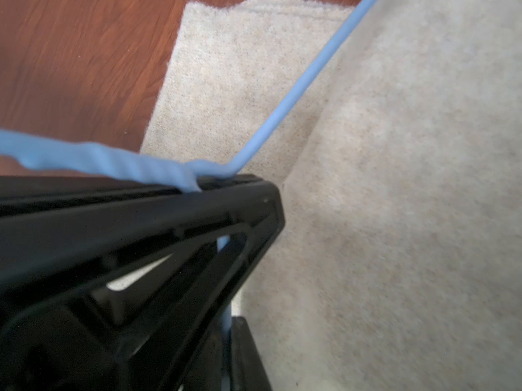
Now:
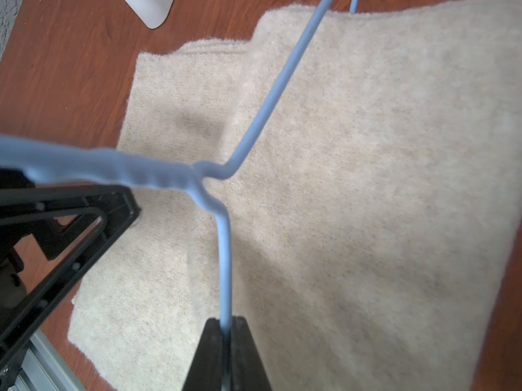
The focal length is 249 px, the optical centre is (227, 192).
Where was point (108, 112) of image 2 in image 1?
[136, 71]
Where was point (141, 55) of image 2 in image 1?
[190, 5]
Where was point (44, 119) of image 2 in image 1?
[47, 66]
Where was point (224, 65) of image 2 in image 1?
[313, 36]
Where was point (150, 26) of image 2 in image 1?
out of view
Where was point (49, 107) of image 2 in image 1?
[55, 52]
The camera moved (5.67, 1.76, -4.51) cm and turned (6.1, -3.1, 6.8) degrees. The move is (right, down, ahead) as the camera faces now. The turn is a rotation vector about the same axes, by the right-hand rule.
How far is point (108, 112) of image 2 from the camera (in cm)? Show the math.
In image 1: (136, 71)
Lens distortion: small, but non-square pixels can throw off triangulation
Estimated depth ~ 29.3 cm
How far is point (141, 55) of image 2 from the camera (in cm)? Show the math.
In image 1: (190, 5)
Lens distortion: small, but non-square pixels can throw off triangulation
Estimated depth ~ 26.0 cm
